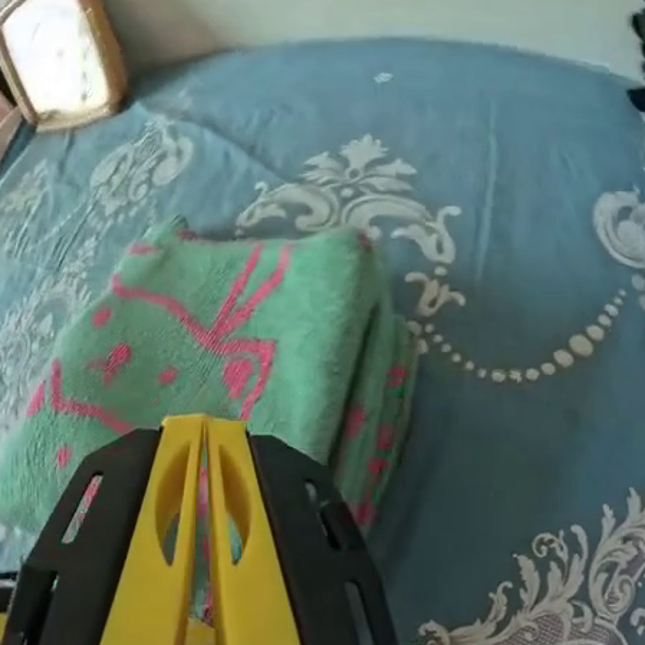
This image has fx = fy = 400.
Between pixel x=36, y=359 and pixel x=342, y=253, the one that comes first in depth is pixel x=342, y=253.
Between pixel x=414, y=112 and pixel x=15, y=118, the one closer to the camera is pixel x=414, y=112.
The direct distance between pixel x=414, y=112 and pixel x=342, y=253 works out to 38.9 cm.
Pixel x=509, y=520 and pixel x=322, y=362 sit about 21.0 cm from each other.
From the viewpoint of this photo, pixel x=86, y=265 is 61.6 cm away.
